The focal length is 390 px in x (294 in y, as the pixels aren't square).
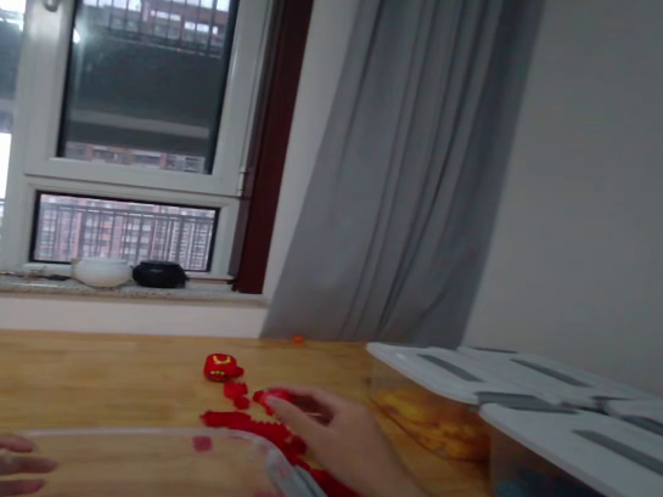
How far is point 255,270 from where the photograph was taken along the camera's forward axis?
3.293 ft

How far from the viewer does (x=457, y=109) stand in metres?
1.11

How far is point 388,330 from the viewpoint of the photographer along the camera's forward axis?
3.879ft

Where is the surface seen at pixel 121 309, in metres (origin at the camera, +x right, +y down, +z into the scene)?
(-0.471, 0.192, 0.806)

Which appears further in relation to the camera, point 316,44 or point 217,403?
point 316,44

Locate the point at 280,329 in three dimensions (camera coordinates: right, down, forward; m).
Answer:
(-0.134, 0.288, 1.058)

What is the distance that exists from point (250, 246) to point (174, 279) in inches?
8.84

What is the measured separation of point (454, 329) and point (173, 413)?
87.5 centimetres

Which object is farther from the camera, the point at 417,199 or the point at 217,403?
the point at 417,199

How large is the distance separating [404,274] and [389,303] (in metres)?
0.11

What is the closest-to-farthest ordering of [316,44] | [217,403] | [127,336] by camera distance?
1. [217,403]
2. [127,336]
3. [316,44]

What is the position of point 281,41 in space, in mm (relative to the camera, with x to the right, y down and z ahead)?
(-128, -701, 1021)

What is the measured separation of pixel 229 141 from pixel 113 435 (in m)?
0.95

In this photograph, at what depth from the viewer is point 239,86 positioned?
3.481ft

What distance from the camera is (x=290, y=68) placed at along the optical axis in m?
1.01

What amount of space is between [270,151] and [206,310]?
0.56 metres

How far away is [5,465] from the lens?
231 mm

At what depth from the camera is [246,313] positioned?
39.18 inches

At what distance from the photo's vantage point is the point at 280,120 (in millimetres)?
1003

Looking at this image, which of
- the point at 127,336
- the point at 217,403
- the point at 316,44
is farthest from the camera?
the point at 316,44

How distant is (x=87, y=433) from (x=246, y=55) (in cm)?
120.6

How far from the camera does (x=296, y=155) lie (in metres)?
1.01
